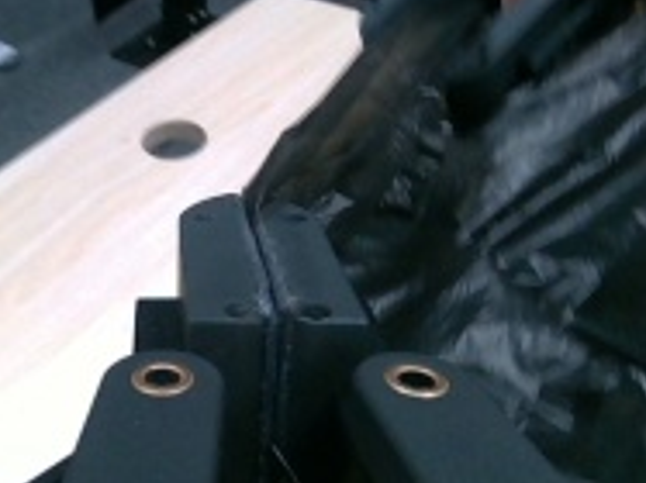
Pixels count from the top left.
The point at <143, 174> has a depth from the camera of 20.8 inches.
The depth of the point at <32, 243> is 18.7 inches.
The segment joining the point at <32, 243> and the point at <57, 339> has a length of 3.4 inches.
Measured in 3D, the distance from the point at <143, 174> to the point at <471, 422> is 19.1 inches.
From the lens, the point at <57, 339> is about 16.5 inches away.
The 3D distance between the point at <443, 277> and the point at <122, 122> comes to 17.8 inches.
